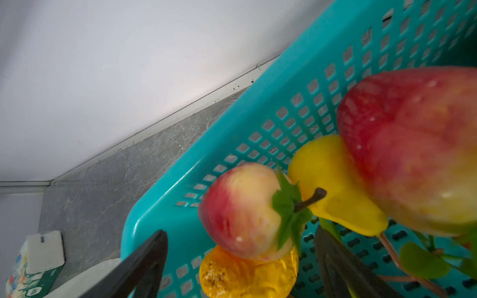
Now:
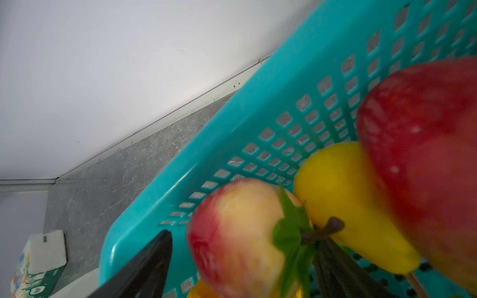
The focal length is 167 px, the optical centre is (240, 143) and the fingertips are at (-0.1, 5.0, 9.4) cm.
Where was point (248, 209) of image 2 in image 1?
[253, 183]
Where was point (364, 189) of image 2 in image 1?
[343, 168]
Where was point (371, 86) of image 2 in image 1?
[348, 87]
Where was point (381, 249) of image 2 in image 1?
[357, 215]
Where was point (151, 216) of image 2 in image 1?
[170, 196]
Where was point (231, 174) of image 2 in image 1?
[238, 160]
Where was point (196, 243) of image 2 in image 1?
[211, 213]
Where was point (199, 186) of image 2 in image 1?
[211, 169]
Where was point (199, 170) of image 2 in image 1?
[212, 155]
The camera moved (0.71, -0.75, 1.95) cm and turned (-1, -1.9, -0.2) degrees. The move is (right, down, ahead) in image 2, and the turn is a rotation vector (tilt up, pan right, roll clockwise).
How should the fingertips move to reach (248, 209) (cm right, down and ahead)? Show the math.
Same point in image 1: (253, 183)
Lens distortion: small
With the camera's turn undone = (253, 183) rotated by (1, 1.9, 0.2) degrees = (258, 180)
Parallax in y = 180 - 209 = -29 px
Pixels from centre = 180 - 143 = 37 px
Depth = (focal length * move down - pixels from centre * move ahead) / parallax = (167 * (-0.75) - 37 * 1.95) / (-29) = (-125.25 - 72.15) / (-29) = -197.4 / (-29) = 6.8 cm
Right of the camera: about 0.3 cm
Down from the camera: about 2.5 cm
Offset = (right, down, depth) - fingertips = (0.3, 2.5, 6.8) - (-0.1, 5.0, 9.4) = (0.4, -2.5, -2.6) cm
Between the fingers? no
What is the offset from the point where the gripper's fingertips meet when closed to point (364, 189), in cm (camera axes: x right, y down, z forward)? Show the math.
Same point in image 1: (343, 168)
Lens distortion: small
With the camera's turn undone = (343, 168) rotated by (1, 1.9, 0.2) degrees = (350, 166)
Parallax in y = 166 - 189 = -23 px
Pixels from centre = 166 - 143 = 23 px
Depth = (focal length * move down - pixels from centre * move ahead) / parallax = (167 * (-0.75) - 23 * 1.95) / (-23) = (-125.25 - 44.85) / (-23) = -170.1 / (-23) = 7.4 cm
Right of the camera: about 5.4 cm
Down from the camera: about 1.9 cm
Offset = (right, down, depth) - fingertips = (5.4, 1.9, 7.4) - (-0.1, 5.0, 9.4) = (5.5, -3.1, -2.0) cm
Between the fingers? no
